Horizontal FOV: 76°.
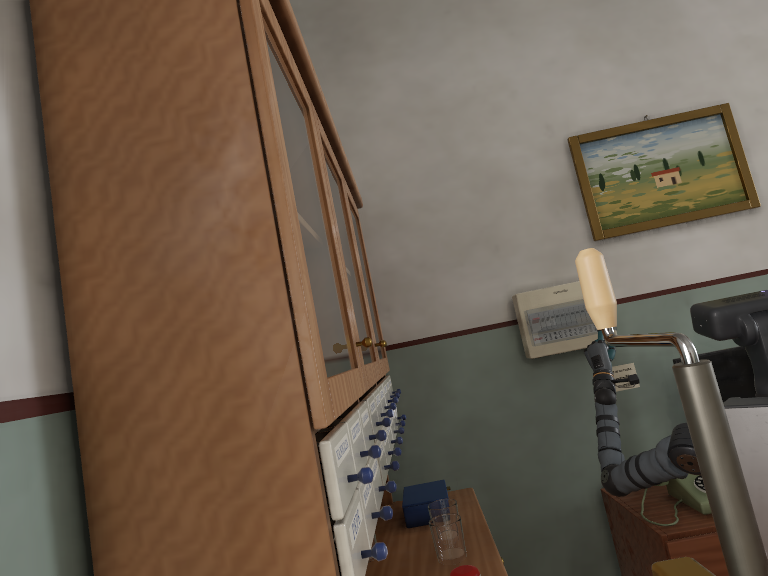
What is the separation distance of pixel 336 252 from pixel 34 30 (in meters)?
0.53

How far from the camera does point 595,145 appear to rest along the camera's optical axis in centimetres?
189.8

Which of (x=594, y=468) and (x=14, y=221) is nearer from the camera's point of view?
(x=14, y=221)

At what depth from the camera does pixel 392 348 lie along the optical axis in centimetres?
186.1

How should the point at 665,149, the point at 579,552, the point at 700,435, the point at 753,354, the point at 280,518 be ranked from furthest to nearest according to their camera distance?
the point at 665,149 > the point at 579,552 > the point at 753,354 > the point at 280,518 > the point at 700,435

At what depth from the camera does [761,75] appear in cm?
189.6

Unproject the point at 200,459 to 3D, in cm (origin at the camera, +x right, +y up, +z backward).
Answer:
(-20.0, -18.7, -53.1)

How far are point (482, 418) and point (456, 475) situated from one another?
22.8 cm

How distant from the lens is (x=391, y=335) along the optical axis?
6.133 ft

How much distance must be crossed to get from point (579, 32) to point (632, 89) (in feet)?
1.03

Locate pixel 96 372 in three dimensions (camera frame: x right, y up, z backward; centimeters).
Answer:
(-32.4, -9.5, -55.1)

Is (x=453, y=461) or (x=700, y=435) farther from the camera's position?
(x=453, y=461)

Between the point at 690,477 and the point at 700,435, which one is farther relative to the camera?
the point at 690,477

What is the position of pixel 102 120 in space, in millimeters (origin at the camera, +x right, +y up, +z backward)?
(-339, 202, -587)

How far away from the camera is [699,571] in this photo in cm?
37.2

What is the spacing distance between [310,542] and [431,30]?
201.7cm

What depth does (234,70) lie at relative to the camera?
0.58 meters

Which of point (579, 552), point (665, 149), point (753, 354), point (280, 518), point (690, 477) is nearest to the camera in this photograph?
point (280, 518)

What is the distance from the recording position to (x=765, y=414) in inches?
33.27

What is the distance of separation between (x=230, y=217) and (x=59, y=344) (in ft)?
0.79

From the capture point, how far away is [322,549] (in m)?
0.51

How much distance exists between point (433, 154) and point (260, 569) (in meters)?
1.69

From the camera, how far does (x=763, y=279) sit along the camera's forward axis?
1.80m
